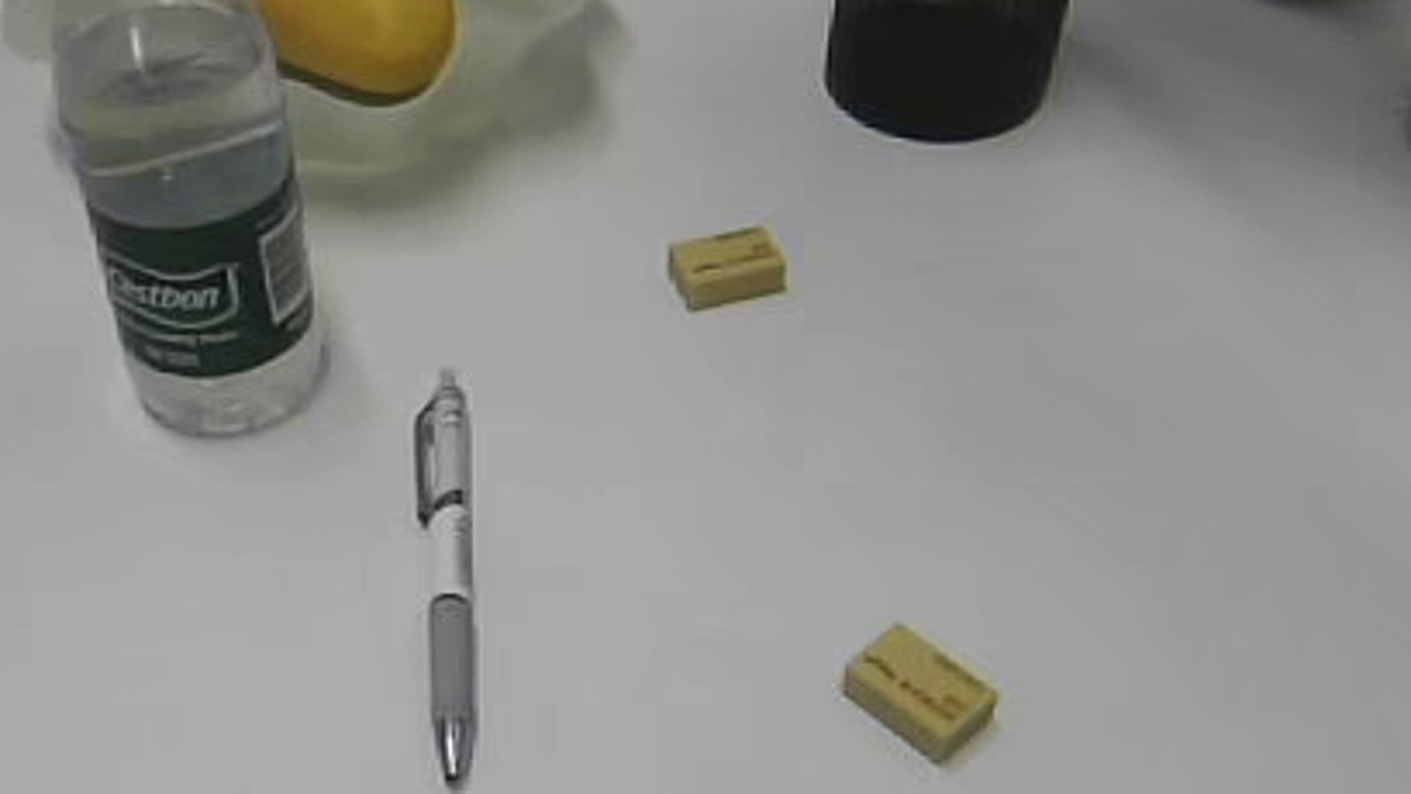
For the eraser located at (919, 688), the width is 1 inch.
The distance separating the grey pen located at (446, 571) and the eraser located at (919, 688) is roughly 5 inches.
